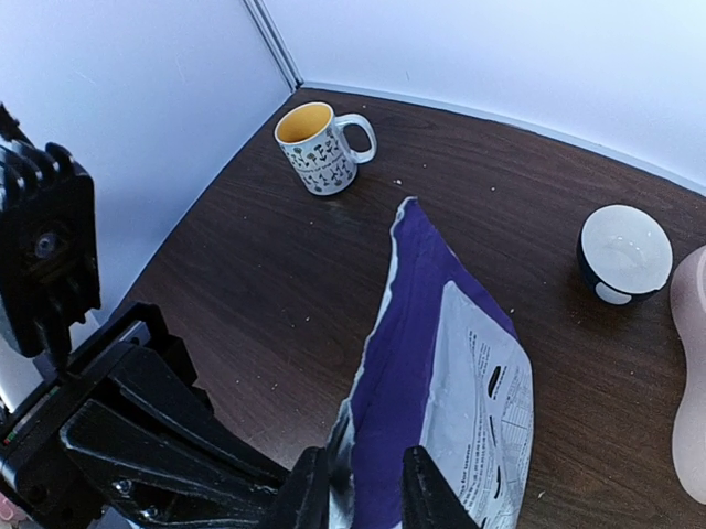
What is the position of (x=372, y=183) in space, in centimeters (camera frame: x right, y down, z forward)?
(2.0, -11.8, 55.8)

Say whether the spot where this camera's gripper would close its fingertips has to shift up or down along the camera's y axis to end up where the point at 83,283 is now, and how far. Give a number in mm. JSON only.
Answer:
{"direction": "up", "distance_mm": 48}

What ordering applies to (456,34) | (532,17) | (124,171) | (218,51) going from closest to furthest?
(532,17), (456,34), (124,171), (218,51)

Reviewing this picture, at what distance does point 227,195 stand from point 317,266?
261 millimetres

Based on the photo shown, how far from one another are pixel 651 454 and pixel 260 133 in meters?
0.818

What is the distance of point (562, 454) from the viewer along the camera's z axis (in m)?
0.307

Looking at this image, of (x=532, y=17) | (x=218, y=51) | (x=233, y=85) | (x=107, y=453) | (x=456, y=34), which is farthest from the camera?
(x=233, y=85)

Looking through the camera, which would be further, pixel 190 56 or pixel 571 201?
pixel 190 56

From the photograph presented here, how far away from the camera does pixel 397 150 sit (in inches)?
22.80

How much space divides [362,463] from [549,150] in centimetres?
54.0

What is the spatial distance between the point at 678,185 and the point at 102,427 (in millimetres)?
651

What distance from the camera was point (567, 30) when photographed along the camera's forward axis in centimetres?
37.2

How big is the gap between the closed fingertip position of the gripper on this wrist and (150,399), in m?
0.071

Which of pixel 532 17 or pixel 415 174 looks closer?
pixel 532 17

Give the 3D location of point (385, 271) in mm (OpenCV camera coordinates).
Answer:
(34, 13, 476)

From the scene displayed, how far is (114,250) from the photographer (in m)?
0.611

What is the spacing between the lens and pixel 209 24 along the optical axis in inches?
23.24

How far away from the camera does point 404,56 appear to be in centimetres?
58.7

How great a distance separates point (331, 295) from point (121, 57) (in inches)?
21.34

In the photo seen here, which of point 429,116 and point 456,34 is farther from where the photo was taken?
point 429,116

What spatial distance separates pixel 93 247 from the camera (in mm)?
88

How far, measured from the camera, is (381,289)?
465mm

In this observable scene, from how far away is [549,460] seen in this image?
309mm

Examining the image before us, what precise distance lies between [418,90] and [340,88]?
179mm

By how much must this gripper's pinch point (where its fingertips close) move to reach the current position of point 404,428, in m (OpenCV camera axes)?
(0.013, -0.002, 0.019)

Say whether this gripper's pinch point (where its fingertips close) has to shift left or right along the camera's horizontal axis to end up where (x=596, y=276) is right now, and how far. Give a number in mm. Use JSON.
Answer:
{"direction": "right", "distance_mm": 240}

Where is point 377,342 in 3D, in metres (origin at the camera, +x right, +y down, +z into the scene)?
(0.006, 0.024, 0.110)
